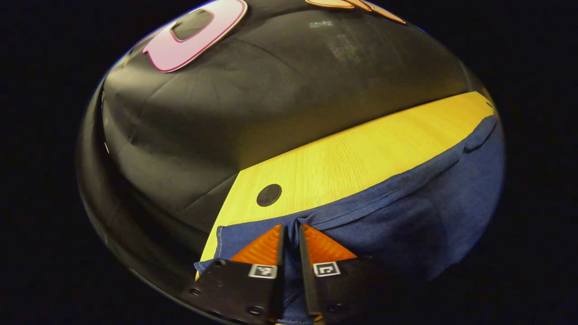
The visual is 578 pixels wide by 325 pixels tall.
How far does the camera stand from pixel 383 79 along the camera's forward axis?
0.650 feet

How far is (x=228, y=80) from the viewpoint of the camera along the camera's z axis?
0.696 ft

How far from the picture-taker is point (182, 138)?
297 mm

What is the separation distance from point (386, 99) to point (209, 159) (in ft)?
1.53

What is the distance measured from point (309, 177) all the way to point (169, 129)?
373 millimetres

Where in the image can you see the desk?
(361, 153)

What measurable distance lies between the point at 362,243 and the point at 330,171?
14.5 centimetres

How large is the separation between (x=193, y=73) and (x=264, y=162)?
30.2 cm

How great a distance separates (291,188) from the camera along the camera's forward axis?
24.1cm

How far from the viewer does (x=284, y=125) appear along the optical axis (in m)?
0.29

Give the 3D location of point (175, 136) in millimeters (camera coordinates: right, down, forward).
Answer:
(-298, -90, 287)

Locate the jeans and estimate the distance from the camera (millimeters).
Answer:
(406, 212), 104 millimeters

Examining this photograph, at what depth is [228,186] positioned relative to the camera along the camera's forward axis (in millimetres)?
401

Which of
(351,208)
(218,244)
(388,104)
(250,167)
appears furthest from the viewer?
(250,167)

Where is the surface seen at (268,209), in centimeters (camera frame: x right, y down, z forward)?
(-3.3, 8.2, 22.7)

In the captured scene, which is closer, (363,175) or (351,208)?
(351,208)

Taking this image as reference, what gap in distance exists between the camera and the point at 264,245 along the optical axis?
10.6cm

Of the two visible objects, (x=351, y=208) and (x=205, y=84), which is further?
(x=205, y=84)

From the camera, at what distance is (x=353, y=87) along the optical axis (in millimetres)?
223
